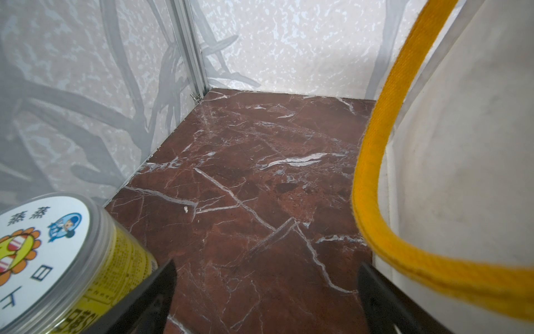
Query: Estimate how much forward motion is left before the fingertips draw even with the can located at x=57, y=248. Give it in mm.
Result: 11
Query: is the can located at x=57, y=248 on the gripper's right side
Result: nope
